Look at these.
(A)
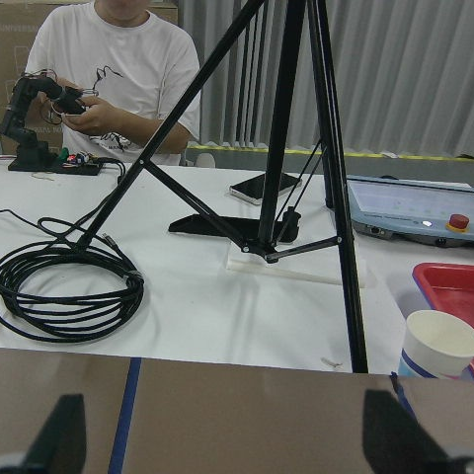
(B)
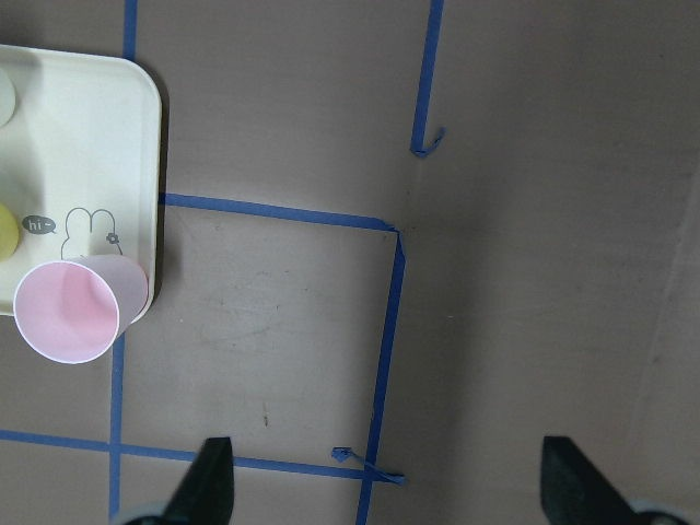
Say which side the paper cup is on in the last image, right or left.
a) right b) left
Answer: b) left
